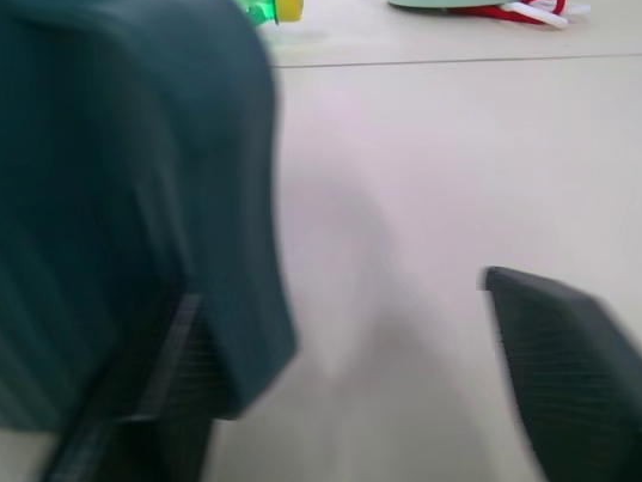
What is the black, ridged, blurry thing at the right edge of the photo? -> It looks like one of the gripper's fingers.
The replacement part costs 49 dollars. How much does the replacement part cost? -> 49 dollars
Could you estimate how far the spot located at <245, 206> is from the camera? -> 6.5 cm.
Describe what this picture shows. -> A close-up view from a gripper shows its dark fingers over a pale surface, with a large blurry object on the left and parts of a few colourful items along the top edge.
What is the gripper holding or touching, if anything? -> Possibly a dark teal object
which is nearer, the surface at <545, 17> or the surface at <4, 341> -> The surface at <4, 341>.
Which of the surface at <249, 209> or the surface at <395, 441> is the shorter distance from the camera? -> The surface at <249, 209>.
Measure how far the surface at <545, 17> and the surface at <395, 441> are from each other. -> 36.6 cm.
